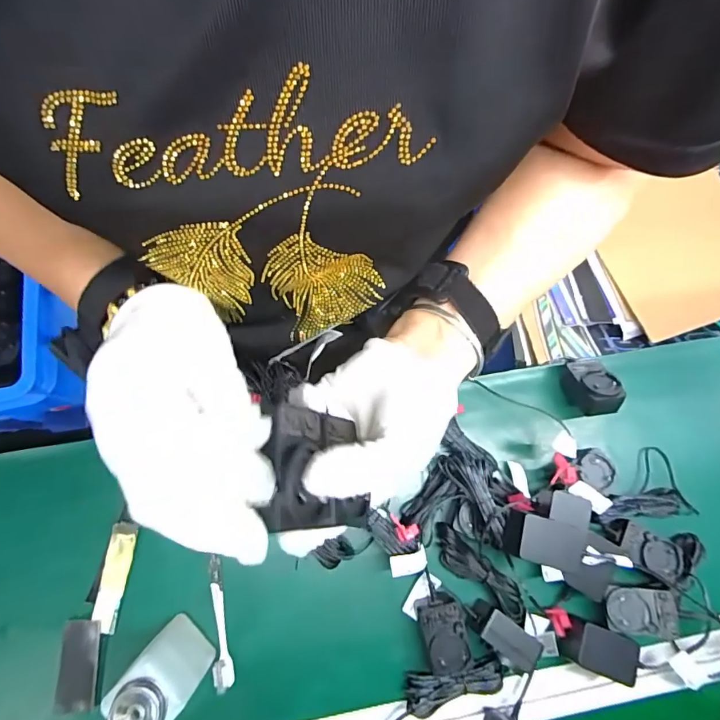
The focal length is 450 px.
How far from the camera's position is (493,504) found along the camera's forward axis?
0.46 meters

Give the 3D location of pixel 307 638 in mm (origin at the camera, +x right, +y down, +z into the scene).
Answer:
(-54, 275, 464)

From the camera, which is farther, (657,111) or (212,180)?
(657,111)

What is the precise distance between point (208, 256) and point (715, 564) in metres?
0.58

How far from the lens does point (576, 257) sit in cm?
33.6

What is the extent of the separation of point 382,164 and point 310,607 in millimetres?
444

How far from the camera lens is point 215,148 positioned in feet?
0.56

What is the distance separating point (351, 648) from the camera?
1.520 ft

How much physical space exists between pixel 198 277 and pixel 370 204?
4.06 inches

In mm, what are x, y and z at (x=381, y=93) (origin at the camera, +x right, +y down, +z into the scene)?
(8, -98, 160)

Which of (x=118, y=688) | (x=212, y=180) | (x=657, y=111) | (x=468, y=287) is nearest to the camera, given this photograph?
(x=212, y=180)

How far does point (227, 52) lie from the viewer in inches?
5.83

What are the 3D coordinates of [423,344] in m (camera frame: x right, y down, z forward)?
(0.038, -0.010, 0.275)

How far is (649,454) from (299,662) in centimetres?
43.9

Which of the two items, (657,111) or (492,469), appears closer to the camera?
(657,111)

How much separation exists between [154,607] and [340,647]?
0.19 m

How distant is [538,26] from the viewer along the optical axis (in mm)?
149

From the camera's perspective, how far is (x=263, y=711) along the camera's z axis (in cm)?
44.1

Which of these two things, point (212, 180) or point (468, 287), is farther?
point (468, 287)

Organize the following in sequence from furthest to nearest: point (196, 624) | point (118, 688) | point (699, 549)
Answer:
point (699, 549) → point (196, 624) → point (118, 688)

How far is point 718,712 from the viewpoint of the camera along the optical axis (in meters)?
0.49

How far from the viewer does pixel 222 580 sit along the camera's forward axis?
1.491 ft

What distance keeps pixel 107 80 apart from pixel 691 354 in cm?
77.6
